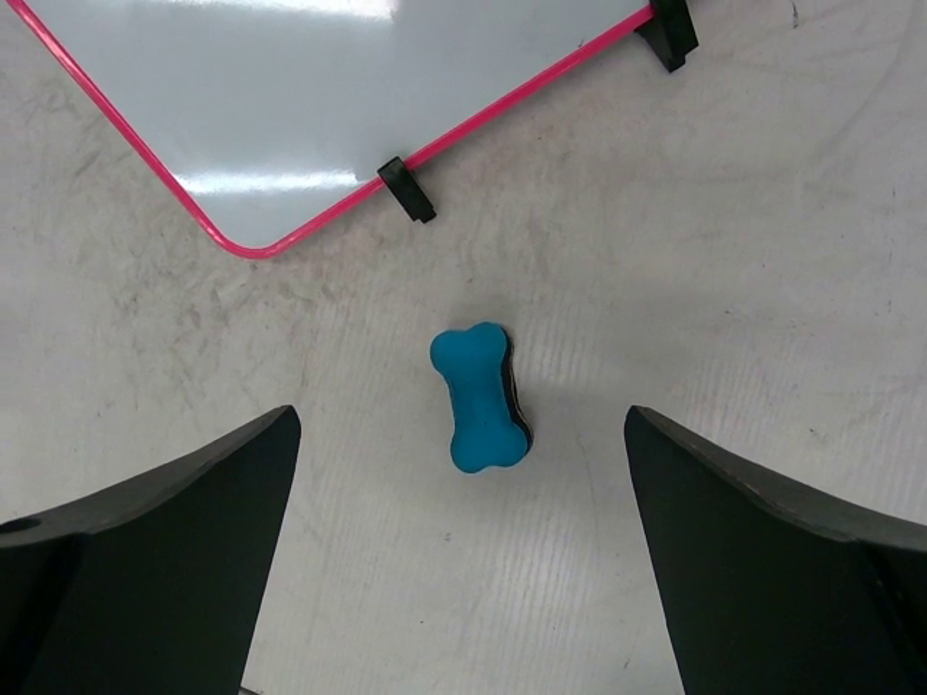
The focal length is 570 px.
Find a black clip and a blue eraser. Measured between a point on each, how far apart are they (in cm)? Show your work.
Black clip: at (394, 173), depth: about 27.3 cm
Blue eraser: at (471, 358), depth: about 27.7 cm
Gap in the image plane: about 9.7 cm
Depth gap = 27.7 - 27.3 = 0.4 cm
Straight-line distance = sqrt(gap in the image plane^2 + depth gap^2) = sqrt(9.7^2 + 0.4^2) = 9.7 cm
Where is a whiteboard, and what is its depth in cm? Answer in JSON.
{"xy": [265, 107], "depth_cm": 26.1}
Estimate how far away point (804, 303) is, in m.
0.262
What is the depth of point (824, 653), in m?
0.069
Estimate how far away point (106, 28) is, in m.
0.242
